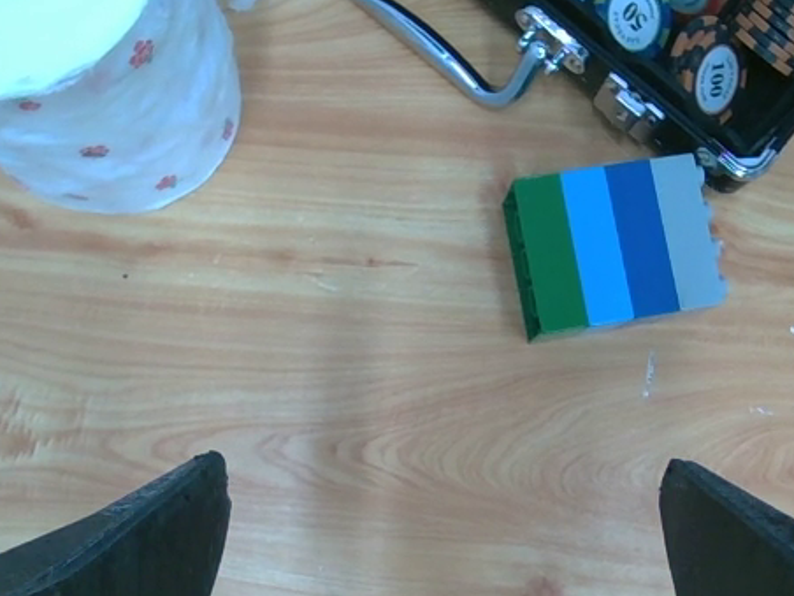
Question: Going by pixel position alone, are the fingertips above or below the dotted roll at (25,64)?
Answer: Below

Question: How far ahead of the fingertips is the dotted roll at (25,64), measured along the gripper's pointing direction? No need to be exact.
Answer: 12 centimeters

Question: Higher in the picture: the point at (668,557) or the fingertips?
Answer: The fingertips

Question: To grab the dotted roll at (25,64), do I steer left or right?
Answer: Left

